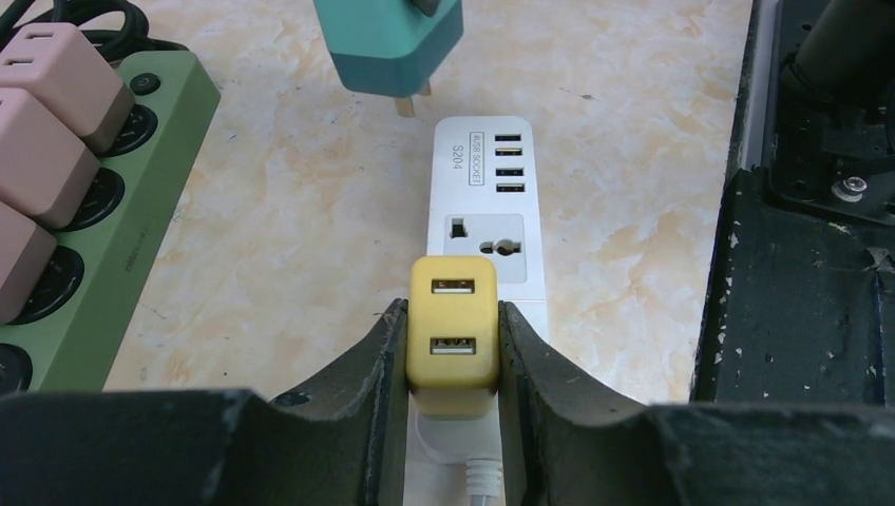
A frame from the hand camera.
I need to move sideways to line up with the white power strip near x=482, y=197, and the move is 12 millimeters to the right.
If you compare the yellow plug near x=452, y=311 and the adjacent teal plug near x=393, y=37, the one nearest the gripper jaws is the yellow plug.
The range from the camera to the white power strip near x=482, y=197 is 204 millimeters.
